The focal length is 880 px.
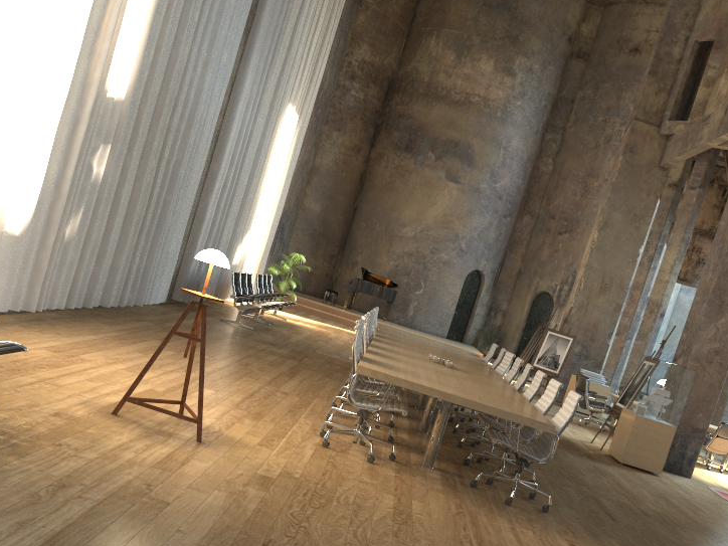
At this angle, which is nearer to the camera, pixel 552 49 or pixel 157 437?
pixel 157 437

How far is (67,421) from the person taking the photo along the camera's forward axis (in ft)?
18.3

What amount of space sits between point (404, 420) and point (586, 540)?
3568mm

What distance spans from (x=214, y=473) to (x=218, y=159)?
10.2m

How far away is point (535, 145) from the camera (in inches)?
1084

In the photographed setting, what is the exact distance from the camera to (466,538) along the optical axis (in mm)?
5556

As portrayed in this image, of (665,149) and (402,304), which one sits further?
(402,304)

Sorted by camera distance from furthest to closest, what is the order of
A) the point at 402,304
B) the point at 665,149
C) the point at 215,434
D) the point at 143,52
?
the point at 402,304 → the point at 665,149 → the point at 143,52 → the point at 215,434

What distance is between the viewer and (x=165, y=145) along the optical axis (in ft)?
38.7

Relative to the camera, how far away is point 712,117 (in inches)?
660

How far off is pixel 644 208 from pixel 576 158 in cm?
777

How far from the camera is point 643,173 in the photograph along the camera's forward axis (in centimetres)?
1966

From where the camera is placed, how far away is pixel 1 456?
14.8 ft

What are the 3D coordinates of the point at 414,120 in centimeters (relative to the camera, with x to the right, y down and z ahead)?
(153, -449, 2682)

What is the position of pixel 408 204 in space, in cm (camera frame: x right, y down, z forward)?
(134, -200, 2649)

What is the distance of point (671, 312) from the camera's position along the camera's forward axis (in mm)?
27454

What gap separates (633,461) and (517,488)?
4655 millimetres

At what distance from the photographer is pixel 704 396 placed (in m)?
12.7

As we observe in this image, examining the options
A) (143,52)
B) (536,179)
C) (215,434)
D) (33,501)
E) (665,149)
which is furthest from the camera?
(536,179)

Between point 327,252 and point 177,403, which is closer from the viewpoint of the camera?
point 177,403

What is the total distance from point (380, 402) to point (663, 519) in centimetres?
337

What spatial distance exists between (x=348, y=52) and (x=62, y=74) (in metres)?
19.1

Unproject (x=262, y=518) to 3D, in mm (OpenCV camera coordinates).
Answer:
(-552, 1335, 4738)
